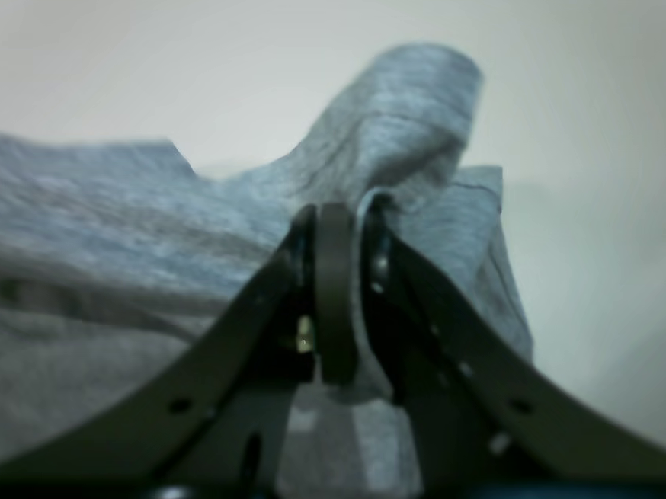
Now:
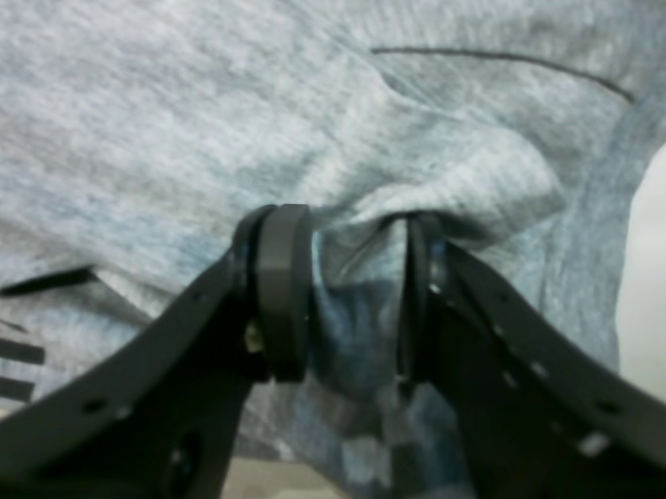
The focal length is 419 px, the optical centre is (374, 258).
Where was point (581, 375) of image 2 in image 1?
on the gripper
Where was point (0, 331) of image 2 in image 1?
out of view
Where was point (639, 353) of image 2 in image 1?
out of view
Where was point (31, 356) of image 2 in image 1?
out of view
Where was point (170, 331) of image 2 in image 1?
on the gripper
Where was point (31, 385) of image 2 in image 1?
out of view
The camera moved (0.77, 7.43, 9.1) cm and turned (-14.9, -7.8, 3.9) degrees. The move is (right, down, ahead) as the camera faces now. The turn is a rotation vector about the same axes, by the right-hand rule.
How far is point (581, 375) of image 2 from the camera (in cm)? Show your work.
In image 1: it moves with the camera, so can't triangulate
Depth by eye ~ 5.9 cm
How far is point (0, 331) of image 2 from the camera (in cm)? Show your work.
In image 1: out of view, so can't triangulate
Depth by eye ~ 11.9 cm
